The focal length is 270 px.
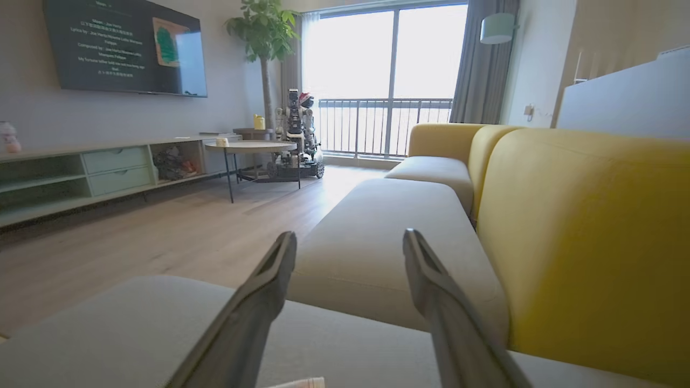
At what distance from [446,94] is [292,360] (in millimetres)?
3336

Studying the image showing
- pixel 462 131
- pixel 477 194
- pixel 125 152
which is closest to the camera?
pixel 477 194

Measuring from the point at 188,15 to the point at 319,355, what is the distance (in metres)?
3.190

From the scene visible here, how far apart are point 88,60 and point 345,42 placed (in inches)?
106.98

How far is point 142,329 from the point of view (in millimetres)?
419

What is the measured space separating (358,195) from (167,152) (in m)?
1.980

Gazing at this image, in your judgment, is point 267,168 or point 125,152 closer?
point 125,152

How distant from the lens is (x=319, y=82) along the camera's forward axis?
3.769 meters

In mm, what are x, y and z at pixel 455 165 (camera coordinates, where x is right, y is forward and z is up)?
(840, 2005, 210)

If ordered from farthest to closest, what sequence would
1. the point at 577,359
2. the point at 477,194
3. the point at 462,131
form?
1. the point at 462,131
2. the point at 477,194
3. the point at 577,359

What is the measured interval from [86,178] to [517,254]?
2.376 meters

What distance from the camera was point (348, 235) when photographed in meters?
0.821

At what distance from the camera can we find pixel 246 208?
2029 mm

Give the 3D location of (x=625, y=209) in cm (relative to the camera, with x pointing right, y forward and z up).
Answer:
(41.2, 37.5, -2.5)

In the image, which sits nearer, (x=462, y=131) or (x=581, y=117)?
(x=581, y=117)

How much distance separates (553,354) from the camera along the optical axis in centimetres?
46.6

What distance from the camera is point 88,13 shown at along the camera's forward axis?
70.66 inches

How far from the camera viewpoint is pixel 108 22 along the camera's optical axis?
1912 millimetres

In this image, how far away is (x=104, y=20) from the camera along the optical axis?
1.883 meters

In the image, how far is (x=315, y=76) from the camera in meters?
3.760

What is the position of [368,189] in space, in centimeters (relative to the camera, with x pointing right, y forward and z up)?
(12.1, 130.8, 1.4)

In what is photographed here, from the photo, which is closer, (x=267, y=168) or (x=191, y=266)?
(x=191, y=266)

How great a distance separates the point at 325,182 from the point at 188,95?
1.580 meters
